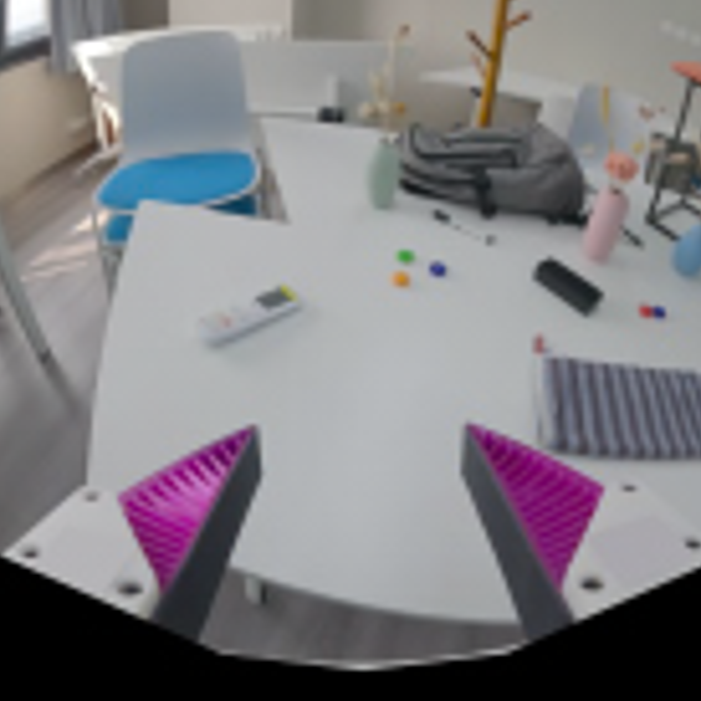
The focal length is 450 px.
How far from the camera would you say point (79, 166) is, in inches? 103.3 in.
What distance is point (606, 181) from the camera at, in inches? 45.1 in.
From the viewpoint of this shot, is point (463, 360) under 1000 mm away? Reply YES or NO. YES.
